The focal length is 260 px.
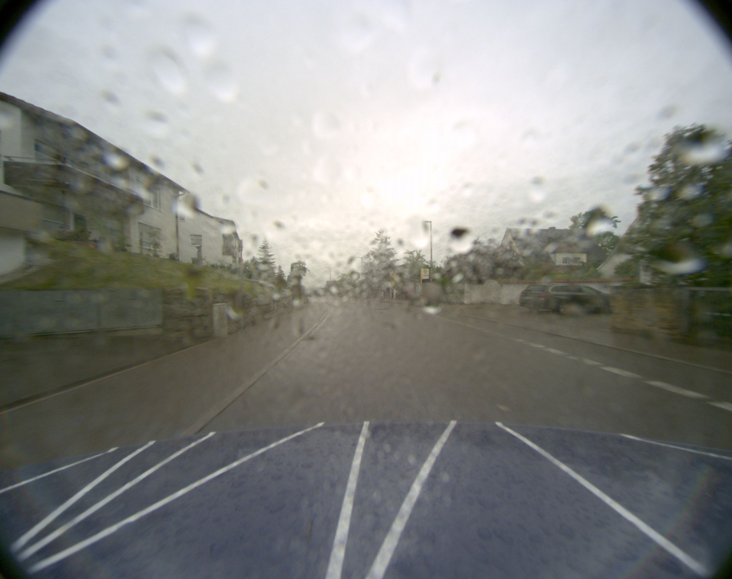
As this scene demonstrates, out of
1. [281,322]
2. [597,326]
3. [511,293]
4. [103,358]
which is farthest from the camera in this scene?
[511,293]

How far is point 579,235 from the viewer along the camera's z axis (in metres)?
37.2

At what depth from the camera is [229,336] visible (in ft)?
28.1

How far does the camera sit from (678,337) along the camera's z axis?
20.5 ft

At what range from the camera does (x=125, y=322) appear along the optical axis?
22.0ft

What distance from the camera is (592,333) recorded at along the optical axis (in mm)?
8026

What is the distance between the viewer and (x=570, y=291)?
39.1ft

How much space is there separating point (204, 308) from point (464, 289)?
17186 millimetres

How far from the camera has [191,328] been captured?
304 inches

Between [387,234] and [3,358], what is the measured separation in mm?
51721

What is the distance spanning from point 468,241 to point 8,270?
21776mm

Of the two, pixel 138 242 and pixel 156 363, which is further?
pixel 138 242

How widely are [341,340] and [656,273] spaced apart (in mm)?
9095

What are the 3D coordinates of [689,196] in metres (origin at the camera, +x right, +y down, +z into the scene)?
(8.21, -2.43, 6.56)

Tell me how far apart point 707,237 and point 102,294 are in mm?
15497

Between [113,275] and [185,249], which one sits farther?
[185,249]

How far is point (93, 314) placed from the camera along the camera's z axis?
21.0ft

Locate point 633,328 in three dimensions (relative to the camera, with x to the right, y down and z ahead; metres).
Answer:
(7.41, 1.02, 7.16)

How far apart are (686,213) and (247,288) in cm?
1801

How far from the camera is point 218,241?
3128 cm

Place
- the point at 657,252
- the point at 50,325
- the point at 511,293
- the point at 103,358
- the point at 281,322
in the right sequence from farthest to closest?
the point at 511,293, the point at 281,322, the point at 657,252, the point at 50,325, the point at 103,358

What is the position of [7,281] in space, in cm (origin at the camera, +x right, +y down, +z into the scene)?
(-940, -30, 671)

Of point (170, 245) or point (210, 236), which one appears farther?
point (210, 236)
